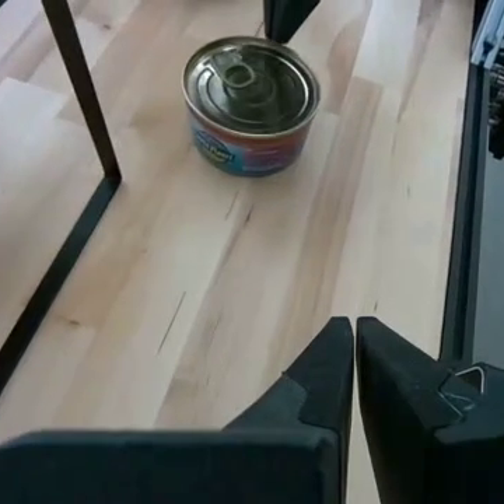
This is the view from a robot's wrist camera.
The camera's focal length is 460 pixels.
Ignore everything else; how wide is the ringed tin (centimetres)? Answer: Approximately 7.9cm.
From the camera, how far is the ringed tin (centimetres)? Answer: Approximately 27.7cm.
